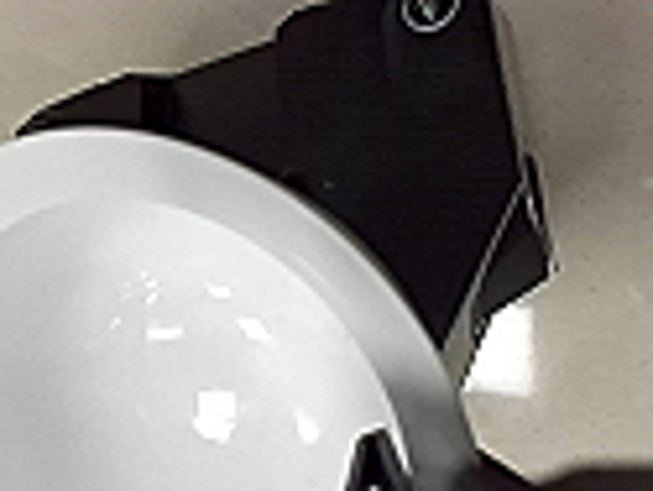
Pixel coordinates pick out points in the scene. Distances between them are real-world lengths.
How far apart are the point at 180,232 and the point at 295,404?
2.83 inches

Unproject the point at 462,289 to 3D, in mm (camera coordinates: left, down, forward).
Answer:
(-112, 37, 385)

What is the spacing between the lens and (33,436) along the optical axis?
16.6cm

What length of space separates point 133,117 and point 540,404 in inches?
25.07

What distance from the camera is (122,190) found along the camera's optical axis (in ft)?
0.507

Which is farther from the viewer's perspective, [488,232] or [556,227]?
[556,227]

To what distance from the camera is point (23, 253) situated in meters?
0.164

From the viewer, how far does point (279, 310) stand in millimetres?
162

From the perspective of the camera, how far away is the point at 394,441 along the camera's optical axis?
142mm

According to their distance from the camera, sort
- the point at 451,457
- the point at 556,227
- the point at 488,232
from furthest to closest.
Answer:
1. the point at 556,227
2. the point at 488,232
3. the point at 451,457

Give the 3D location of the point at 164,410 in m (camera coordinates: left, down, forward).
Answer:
(0.057, 0.058, 0.168)

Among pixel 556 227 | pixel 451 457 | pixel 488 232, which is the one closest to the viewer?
pixel 451 457

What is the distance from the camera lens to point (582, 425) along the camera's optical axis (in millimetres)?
702

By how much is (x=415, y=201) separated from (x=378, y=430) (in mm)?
236

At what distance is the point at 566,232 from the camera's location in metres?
0.602

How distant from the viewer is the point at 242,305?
16.6 cm

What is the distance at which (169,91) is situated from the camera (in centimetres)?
55.3

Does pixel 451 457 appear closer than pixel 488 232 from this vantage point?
Yes

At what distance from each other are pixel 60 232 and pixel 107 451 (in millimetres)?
78

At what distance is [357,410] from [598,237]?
0.523 m

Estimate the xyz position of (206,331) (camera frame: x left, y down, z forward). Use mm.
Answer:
(43, 31, 170)

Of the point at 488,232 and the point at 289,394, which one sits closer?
the point at 289,394

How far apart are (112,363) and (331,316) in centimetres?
8.2
